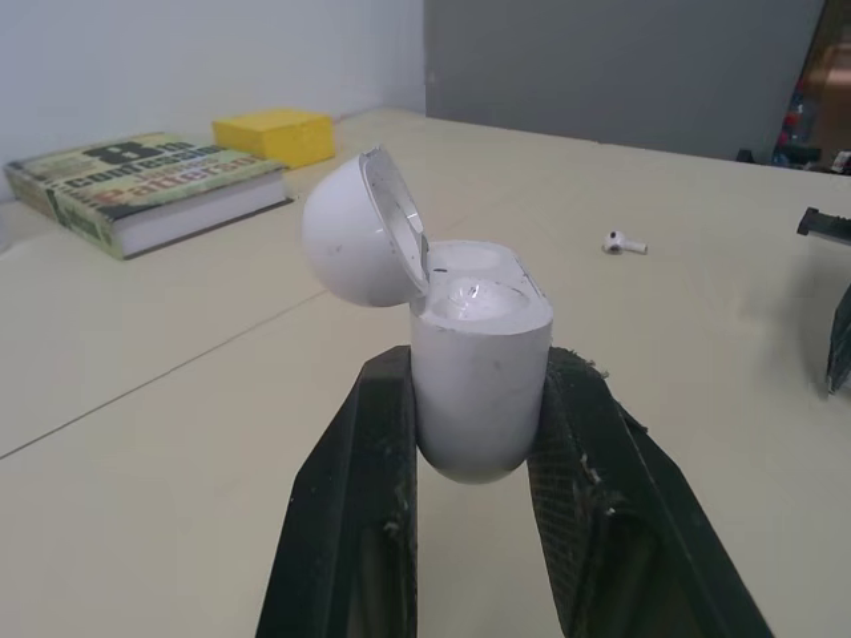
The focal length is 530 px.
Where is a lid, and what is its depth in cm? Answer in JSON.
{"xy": [364, 245], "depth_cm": 6.6}
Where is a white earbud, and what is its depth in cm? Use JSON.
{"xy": [616, 245], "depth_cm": 37.5}
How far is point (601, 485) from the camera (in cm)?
6.1
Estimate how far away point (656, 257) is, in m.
0.373
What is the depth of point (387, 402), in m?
0.072
